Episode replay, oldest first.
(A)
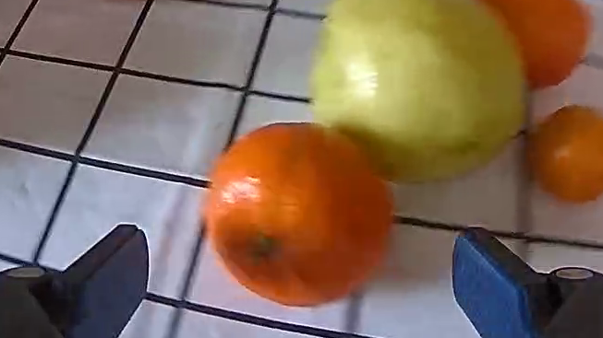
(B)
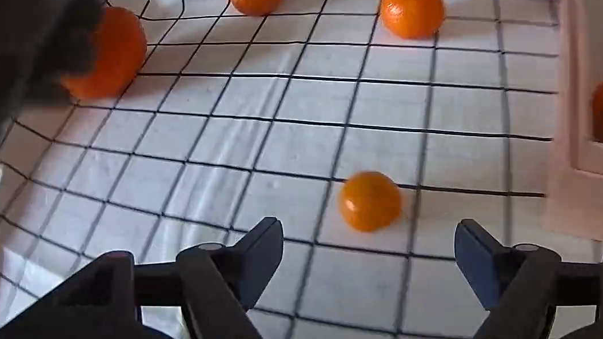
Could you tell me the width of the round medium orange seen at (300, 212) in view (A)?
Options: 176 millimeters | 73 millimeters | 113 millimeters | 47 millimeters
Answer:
47 millimeters
